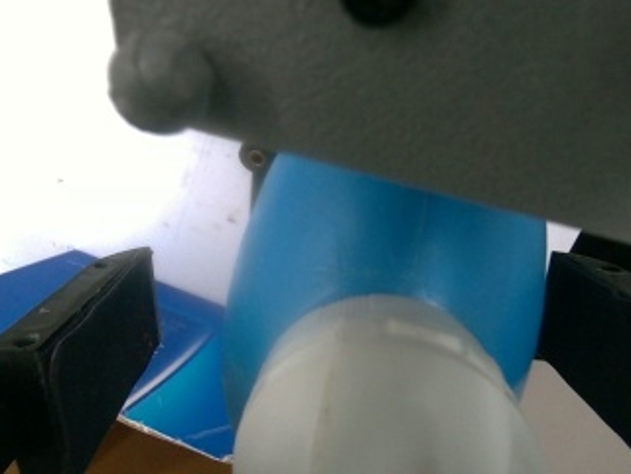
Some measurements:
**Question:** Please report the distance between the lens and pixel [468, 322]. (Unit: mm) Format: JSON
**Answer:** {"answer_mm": 74}

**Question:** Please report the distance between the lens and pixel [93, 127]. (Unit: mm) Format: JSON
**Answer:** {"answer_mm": 353}

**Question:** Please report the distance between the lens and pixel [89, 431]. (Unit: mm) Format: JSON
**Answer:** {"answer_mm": 71}

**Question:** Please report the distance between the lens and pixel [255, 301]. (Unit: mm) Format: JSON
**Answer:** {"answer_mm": 84}

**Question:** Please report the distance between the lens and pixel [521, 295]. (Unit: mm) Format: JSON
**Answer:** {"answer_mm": 80}

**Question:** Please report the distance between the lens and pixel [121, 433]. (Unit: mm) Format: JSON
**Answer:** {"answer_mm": 322}

